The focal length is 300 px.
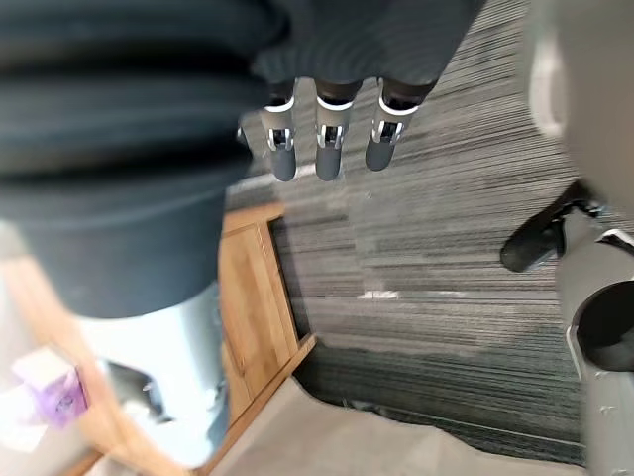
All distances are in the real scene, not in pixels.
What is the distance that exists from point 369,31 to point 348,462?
615 millimetres

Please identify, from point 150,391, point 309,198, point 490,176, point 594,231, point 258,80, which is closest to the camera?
point 258,80

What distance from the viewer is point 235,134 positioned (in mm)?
61

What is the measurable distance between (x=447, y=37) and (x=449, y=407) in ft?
2.65

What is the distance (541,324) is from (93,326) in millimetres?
708

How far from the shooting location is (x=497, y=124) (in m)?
0.53

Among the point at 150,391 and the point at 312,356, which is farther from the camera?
the point at 312,356

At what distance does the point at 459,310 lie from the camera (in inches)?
25.20

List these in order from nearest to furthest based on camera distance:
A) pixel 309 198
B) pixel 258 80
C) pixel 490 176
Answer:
pixel 258 80 → pixel 490 176 → pixel 309 198

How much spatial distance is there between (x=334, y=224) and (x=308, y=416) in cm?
43.4

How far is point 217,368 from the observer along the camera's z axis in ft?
0.40

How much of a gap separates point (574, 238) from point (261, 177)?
25.95 inches

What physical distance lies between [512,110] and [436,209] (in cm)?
20.7

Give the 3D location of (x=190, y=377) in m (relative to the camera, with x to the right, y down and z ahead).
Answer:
(-0.044, 0.048, 0.112)

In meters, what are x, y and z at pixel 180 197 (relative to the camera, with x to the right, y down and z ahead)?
(-0.026, -0.010, 0.061)

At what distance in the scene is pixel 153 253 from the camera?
76 millimetres

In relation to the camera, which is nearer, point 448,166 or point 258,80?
point 258,80

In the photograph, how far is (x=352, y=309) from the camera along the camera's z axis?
2.518 feet

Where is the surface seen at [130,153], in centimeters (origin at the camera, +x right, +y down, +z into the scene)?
(-3.1, -1.7, 5.2)

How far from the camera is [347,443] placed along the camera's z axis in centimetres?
54.9

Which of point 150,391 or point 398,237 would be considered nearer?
point 150,391

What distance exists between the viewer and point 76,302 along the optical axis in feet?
0.27

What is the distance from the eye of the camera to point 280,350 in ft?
2.54
